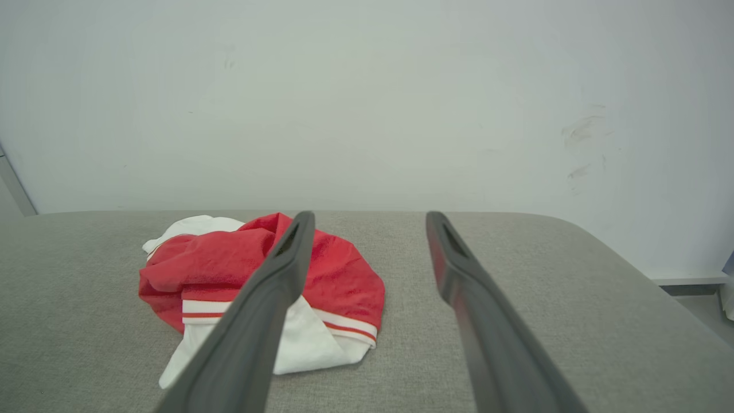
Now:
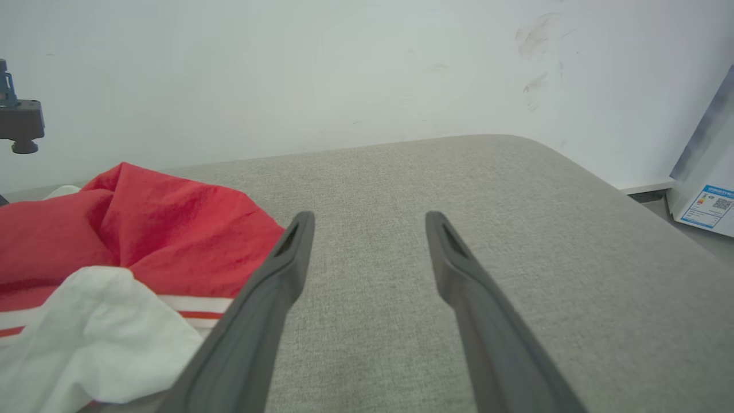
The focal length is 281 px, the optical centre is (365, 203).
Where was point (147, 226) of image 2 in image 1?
hidden
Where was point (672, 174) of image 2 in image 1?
[724, 270]
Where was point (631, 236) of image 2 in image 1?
[651, 319]
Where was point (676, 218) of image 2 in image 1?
[729, 316]
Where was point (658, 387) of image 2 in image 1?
out of view
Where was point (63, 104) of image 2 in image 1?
[192, 148]
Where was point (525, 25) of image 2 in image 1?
[570, 125]
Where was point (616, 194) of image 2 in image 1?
[645, 283]
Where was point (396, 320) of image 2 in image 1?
[457, 353]
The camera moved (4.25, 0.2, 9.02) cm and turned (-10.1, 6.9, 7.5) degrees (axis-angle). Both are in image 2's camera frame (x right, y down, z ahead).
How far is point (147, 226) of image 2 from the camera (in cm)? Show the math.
Same point in image 1: hidden, so can't triangulate
Depth ~ 17.2 cm
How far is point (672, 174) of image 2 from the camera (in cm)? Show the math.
Same point in image 1: (724, 270)
Lens distortion: too large to triangulate
Depth ~ 75.1 cm
